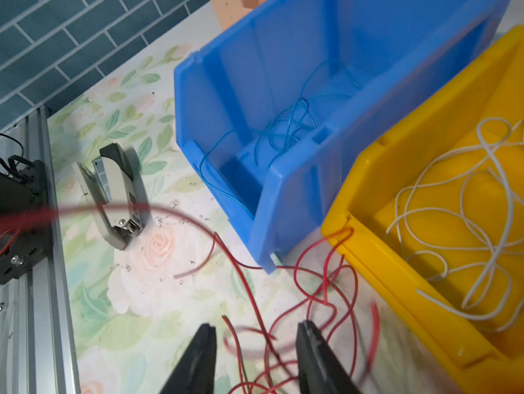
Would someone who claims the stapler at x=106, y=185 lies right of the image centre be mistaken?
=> yes
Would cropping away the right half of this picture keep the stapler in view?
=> yes
